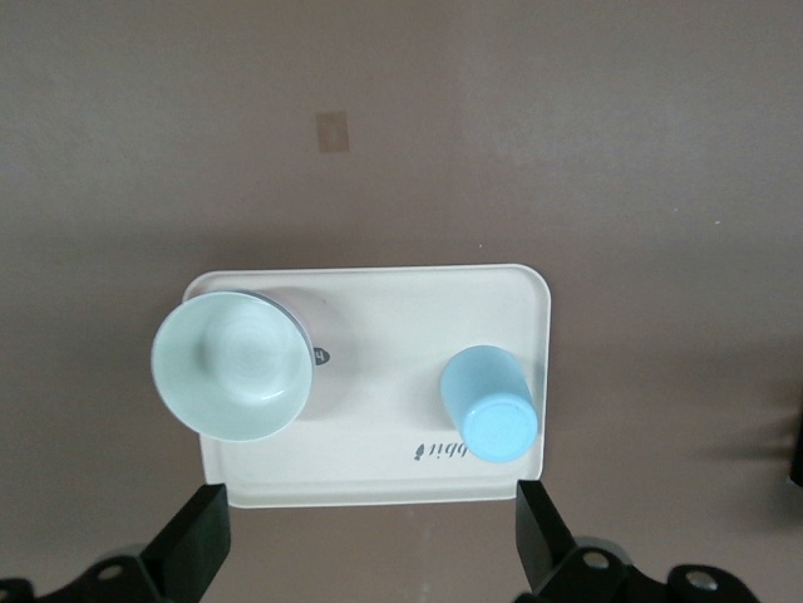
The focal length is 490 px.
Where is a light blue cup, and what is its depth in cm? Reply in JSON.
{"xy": [486, 396], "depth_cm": 34.6}
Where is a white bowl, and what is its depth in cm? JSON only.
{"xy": [232, 361], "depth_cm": 40.1}
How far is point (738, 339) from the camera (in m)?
0.428
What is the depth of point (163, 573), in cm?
11.2
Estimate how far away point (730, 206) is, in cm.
40.0
